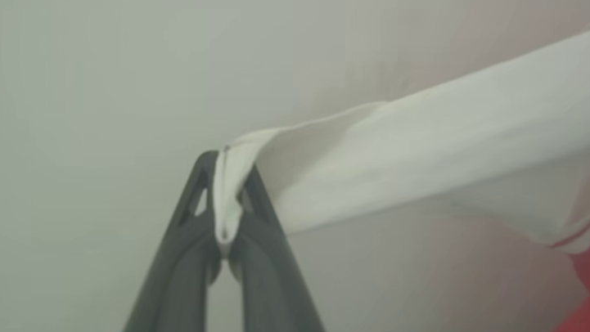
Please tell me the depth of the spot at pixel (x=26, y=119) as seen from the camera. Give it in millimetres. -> 260
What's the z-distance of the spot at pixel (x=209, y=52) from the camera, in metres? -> 0.279
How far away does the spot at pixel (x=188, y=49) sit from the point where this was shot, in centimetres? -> 27.4
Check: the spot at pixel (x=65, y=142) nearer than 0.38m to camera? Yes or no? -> yes
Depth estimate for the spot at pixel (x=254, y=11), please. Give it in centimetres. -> 27.7
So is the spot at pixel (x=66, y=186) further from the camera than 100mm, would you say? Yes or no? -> yes
